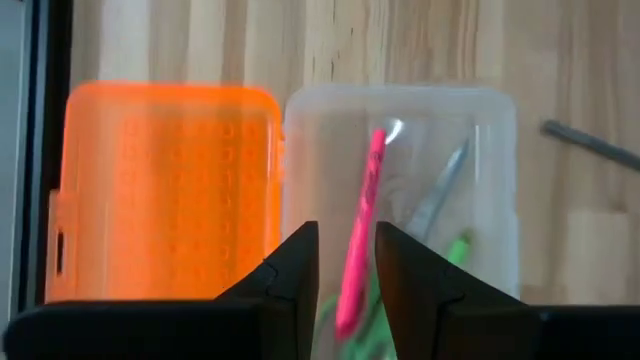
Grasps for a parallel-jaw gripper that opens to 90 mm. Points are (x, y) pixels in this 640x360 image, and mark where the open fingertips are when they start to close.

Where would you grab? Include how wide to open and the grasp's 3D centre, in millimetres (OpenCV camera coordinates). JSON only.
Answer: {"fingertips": [[433, 235], [480, 253]], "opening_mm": 32, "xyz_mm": [88, 40, 212]}

